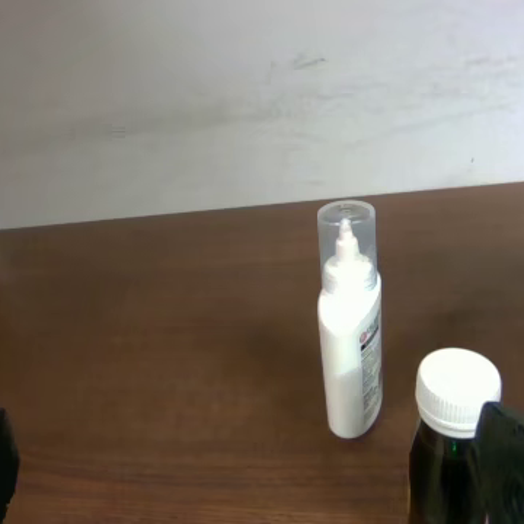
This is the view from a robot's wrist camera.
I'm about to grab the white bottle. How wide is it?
3.3 cm or so.
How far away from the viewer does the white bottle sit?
The depth is 24.5 cm.
